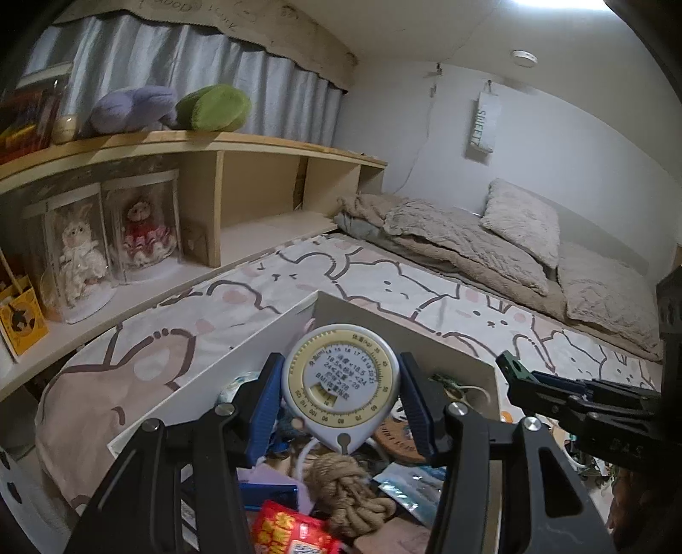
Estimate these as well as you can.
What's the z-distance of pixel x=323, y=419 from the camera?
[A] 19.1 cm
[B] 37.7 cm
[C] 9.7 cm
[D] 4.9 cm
[C]

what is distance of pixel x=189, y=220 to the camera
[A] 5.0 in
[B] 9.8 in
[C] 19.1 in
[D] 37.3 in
[C]

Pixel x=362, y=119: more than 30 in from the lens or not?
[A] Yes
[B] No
[A]

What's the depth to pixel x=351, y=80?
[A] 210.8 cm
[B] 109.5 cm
[B]

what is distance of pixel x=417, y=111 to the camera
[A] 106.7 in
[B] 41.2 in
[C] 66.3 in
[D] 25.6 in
[B]

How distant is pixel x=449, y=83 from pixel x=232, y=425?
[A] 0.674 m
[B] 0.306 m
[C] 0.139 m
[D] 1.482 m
[D]

